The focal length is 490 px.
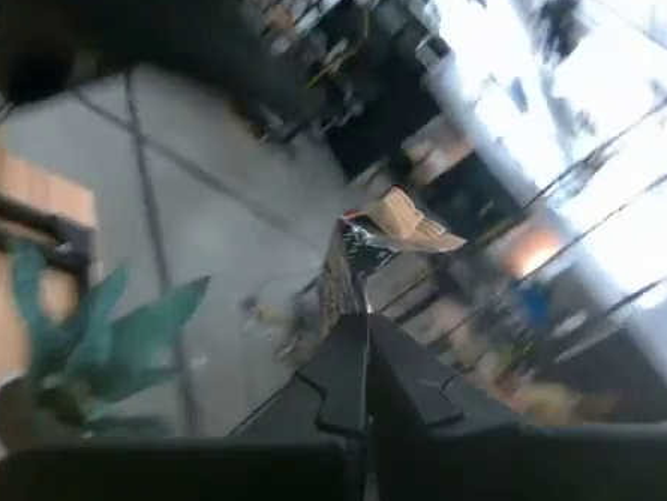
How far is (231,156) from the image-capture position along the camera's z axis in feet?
12.746

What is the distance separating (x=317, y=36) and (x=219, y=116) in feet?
4.250

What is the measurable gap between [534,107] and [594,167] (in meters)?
0.719

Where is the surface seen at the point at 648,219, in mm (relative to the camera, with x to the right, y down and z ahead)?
(2166, -211, 3401)

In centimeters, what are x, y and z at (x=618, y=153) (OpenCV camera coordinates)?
(202.4, -68.8, 351.0)

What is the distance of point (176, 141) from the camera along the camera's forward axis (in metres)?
3.247

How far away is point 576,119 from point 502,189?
1.223 m

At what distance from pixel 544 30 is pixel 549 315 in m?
2.218

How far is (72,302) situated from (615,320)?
3281mm

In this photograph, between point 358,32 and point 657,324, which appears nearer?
point 657,324

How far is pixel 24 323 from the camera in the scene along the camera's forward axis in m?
0.326

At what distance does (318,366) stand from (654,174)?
4.024 metres

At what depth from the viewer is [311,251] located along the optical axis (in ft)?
13.186

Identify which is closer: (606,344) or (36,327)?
(36,327)

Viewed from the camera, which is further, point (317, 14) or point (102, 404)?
point (317, 14)

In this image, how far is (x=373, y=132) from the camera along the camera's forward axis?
4.930m

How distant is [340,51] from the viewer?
15.368 ft

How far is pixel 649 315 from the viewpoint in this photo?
3.166 metres

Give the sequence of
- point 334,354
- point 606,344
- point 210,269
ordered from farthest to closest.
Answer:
point 606,344 → point 210,269 → point 334,354

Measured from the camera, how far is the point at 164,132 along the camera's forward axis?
3.181 m

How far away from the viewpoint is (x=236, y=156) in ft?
13.053

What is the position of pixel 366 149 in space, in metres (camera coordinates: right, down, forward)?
(0.329, -1.029, 4.962)

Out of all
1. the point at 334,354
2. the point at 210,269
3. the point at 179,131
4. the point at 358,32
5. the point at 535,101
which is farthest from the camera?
the point at 358,32
